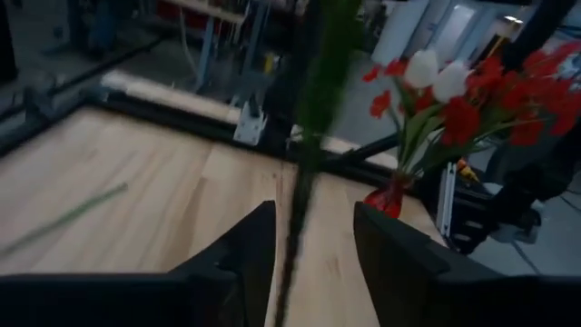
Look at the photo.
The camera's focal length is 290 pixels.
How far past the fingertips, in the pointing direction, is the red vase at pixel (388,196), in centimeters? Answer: 37.6 centimeters
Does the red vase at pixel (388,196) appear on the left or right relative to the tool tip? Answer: Right
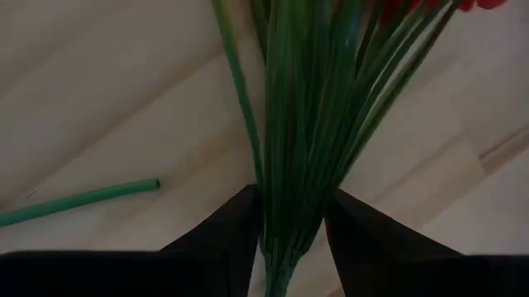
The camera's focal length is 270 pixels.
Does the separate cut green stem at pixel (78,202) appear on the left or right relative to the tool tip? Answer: Left
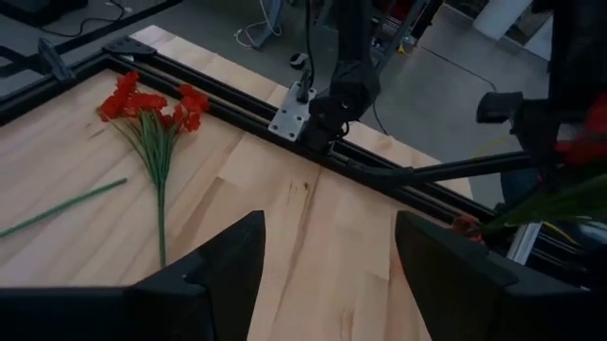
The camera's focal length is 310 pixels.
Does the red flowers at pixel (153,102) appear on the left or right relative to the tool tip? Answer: Left
